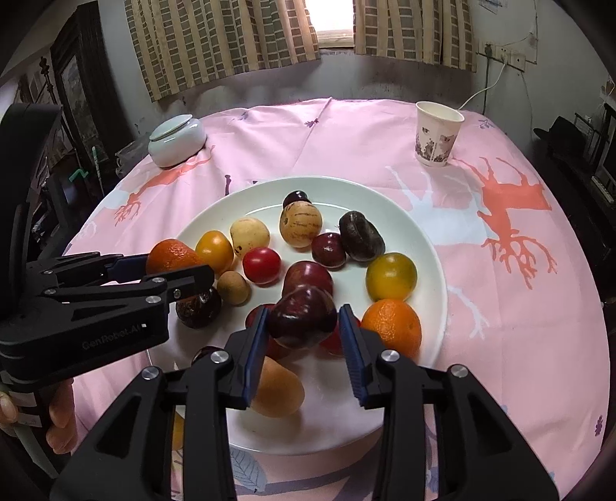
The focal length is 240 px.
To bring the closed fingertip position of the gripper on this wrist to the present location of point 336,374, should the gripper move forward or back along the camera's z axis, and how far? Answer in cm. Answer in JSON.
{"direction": "forward", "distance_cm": 2.2}

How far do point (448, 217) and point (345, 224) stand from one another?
5.22 inches

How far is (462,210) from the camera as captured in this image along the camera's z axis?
8.91 inches

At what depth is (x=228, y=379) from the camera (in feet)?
0.221

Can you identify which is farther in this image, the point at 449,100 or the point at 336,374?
the point at 449,100

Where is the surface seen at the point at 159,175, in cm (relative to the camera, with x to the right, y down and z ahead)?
(-31.2, -16.4, 42.2)

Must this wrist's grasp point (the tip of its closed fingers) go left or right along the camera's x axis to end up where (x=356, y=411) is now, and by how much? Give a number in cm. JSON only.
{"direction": "right", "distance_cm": 3.2}

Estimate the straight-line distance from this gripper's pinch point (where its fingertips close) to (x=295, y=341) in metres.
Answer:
0.026

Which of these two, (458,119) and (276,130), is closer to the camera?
(458,119)

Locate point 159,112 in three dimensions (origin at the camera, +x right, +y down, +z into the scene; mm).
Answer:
(-873, -836, 1041)

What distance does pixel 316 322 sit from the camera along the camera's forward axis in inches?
4.09

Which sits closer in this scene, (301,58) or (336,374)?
(336,374)

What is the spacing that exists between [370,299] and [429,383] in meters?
0.121

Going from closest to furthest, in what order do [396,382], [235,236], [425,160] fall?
1. [396,382]
2. [235,236]
3. [425,160]

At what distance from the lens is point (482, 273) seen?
0.176 meters

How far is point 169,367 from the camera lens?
152 millimetres

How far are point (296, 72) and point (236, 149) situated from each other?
720 mm

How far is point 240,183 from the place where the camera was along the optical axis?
0.323 m

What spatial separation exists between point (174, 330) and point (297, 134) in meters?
0.374

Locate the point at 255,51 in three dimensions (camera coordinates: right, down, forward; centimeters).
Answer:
(-18.5, -74.1, 63.0)

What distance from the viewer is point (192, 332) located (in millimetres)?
184

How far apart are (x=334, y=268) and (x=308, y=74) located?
98.2cm

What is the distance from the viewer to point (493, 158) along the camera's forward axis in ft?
0.906

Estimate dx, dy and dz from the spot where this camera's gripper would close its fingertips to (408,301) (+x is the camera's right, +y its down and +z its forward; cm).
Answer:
(8.0, 0.3, 4.1)

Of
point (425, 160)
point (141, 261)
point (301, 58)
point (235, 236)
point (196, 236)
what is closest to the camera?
point (141, 261)

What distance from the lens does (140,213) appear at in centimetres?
33.5

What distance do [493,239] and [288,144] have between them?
1.125ft
